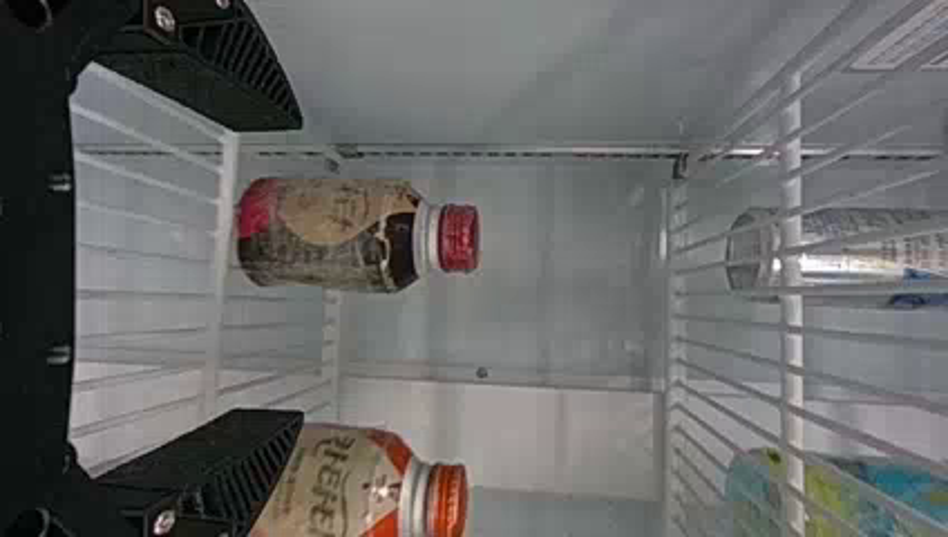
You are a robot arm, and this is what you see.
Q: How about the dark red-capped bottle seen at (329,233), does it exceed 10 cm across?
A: No.
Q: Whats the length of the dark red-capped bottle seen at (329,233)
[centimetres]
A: 12.9 cm.
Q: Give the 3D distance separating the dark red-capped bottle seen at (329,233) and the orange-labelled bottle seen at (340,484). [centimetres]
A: 12.6 cm.
